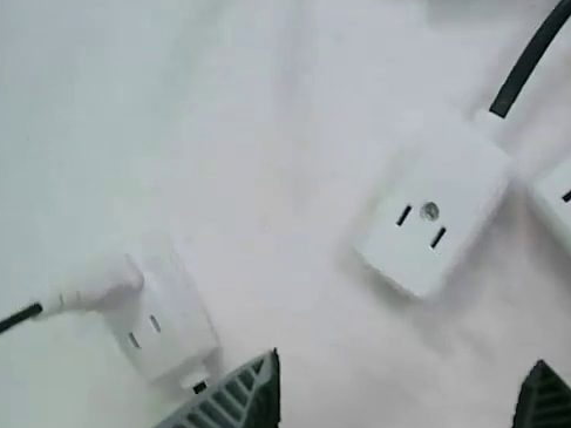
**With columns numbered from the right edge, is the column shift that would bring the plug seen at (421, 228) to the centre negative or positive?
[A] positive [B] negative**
A

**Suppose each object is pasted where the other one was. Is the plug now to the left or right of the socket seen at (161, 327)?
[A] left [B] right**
A

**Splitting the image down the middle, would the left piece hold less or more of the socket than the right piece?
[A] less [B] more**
B

